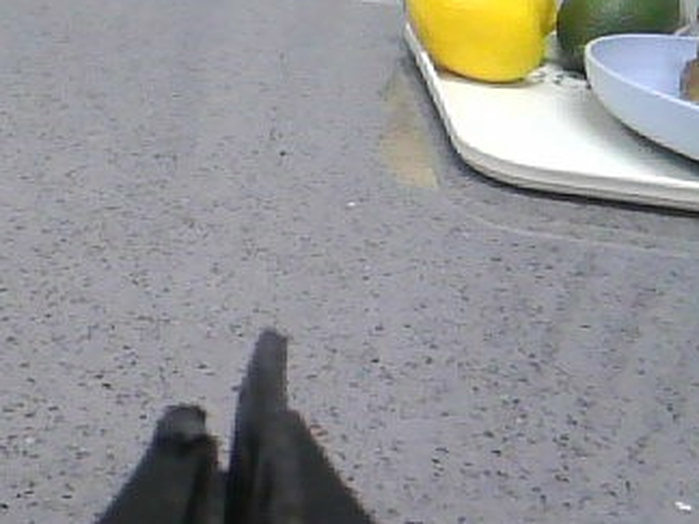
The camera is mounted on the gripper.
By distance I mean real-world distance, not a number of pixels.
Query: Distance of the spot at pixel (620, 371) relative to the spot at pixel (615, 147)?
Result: approx. 8.8 inches
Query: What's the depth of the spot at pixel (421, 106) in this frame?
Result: approx. 21.5 inches
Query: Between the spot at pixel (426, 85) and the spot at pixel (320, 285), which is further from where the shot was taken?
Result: the spot at pixel (426, 85)
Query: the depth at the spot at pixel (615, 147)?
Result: approx. 20.7 inches
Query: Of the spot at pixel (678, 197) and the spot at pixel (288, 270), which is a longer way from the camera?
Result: the spot at pixel (678, 197)
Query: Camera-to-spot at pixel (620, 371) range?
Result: approx. 12.8 inches
